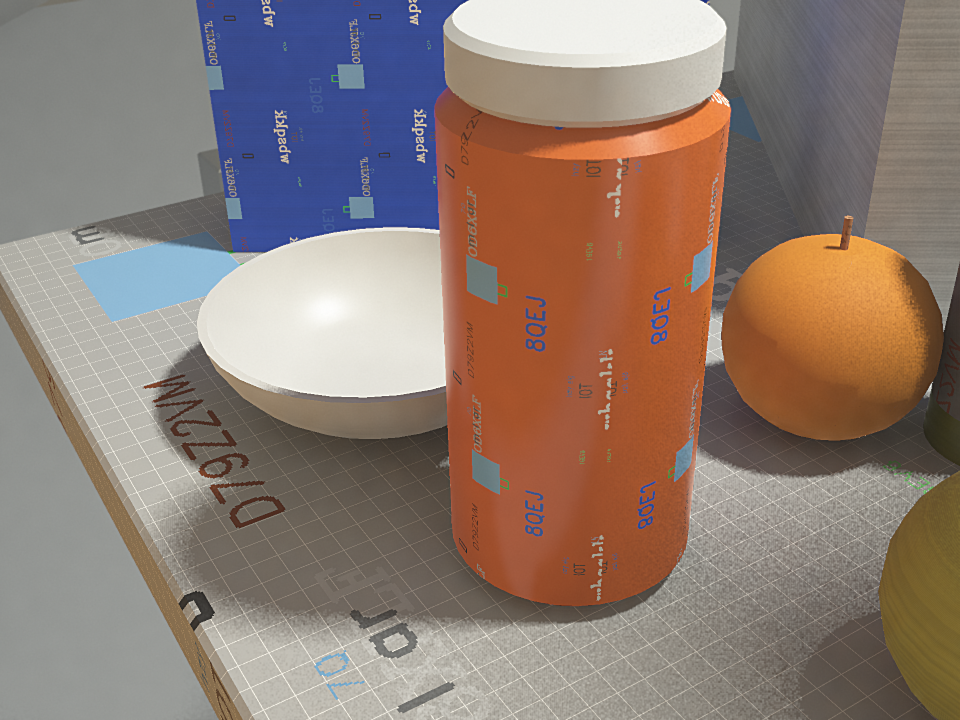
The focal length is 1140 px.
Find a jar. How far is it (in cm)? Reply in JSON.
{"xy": [577, 284], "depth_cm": 24.4}
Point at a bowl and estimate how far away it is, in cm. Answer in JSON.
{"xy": [336, 333], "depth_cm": 41.4}
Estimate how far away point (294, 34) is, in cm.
43.4
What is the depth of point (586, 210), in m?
0.235
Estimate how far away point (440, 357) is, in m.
0.402
